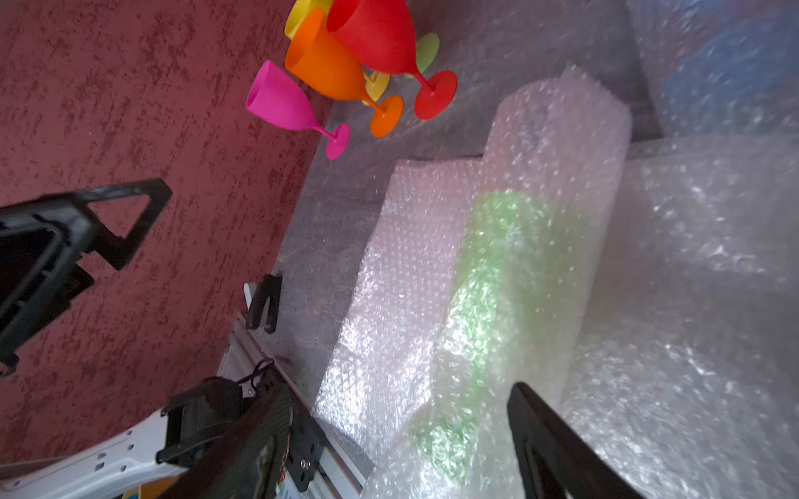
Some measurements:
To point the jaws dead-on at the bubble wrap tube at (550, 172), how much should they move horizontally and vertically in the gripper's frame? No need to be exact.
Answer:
To center the bubble wrap tube at (550, 172) on the tool axis, the gripper moves 8 cm right and 5 cm up.
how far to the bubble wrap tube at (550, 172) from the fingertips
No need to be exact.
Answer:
The bubble wrap tube at (550, 172) is 14 cm away.
